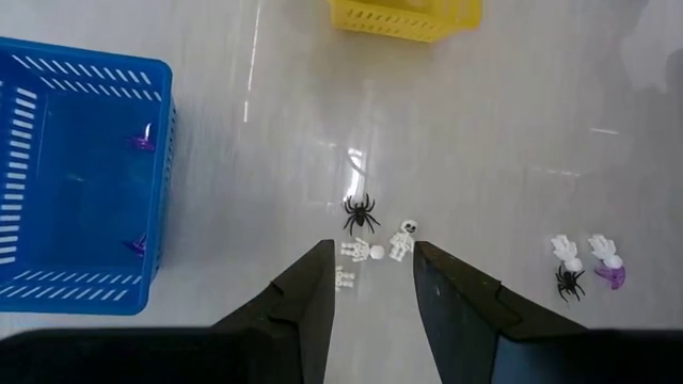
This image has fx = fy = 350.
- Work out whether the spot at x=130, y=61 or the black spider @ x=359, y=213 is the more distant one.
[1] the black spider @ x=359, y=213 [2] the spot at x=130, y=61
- [1]
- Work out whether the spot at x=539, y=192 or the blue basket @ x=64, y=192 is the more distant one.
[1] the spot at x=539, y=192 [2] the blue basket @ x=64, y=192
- [1]
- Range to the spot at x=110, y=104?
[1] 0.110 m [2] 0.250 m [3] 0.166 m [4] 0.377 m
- [2]
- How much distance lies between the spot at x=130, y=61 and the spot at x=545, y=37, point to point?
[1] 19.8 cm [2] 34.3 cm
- [2]
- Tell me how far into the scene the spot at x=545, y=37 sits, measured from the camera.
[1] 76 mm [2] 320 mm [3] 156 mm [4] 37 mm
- [2]
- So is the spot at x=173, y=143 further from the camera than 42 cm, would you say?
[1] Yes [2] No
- [2]
